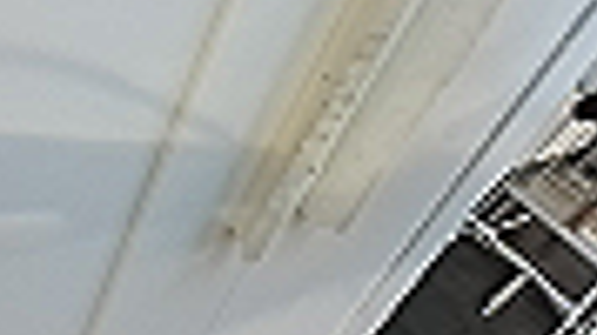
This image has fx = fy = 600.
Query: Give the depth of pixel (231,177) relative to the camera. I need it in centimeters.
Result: Approx. 32.5cm
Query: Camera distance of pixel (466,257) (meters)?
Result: Approx. 2.338m
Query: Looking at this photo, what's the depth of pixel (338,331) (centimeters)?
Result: Approx. 71.0cm
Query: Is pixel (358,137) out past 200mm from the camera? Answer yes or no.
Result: Yes
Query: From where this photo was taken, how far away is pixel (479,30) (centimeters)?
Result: Approx. 31.6cm
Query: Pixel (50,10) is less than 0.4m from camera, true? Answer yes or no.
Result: Yes
